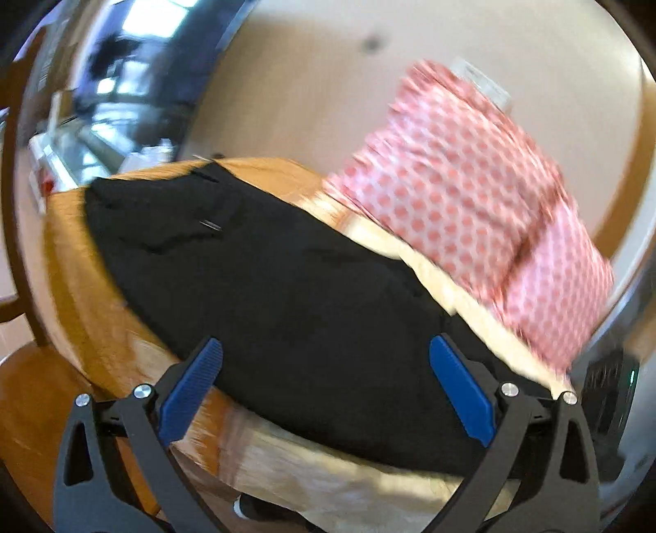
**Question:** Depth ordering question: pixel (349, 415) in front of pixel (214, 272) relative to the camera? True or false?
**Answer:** True.

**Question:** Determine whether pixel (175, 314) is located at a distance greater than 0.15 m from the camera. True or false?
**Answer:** False.

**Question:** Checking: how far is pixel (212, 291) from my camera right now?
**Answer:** Around 0.143 m.

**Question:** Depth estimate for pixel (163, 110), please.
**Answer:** Around 0.520 m.

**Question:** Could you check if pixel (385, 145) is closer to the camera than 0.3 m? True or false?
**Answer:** False.

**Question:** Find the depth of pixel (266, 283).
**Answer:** Around 0.177 m.

